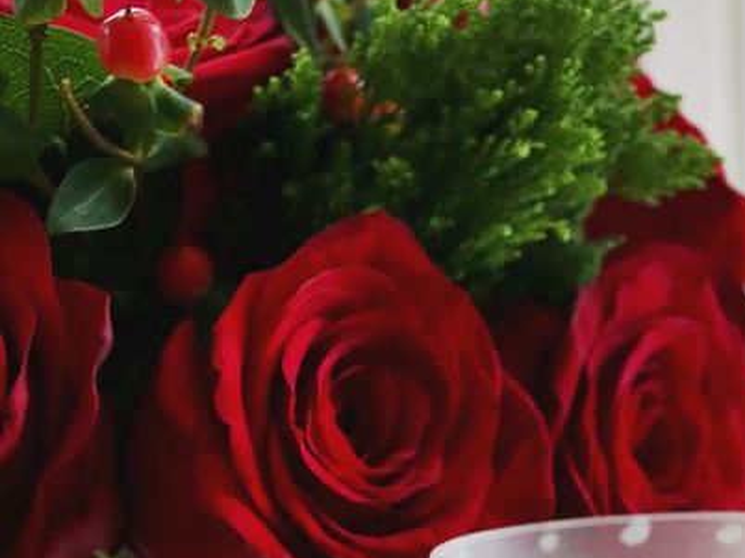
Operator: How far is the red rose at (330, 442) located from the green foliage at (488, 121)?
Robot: 6.2 centimeters.
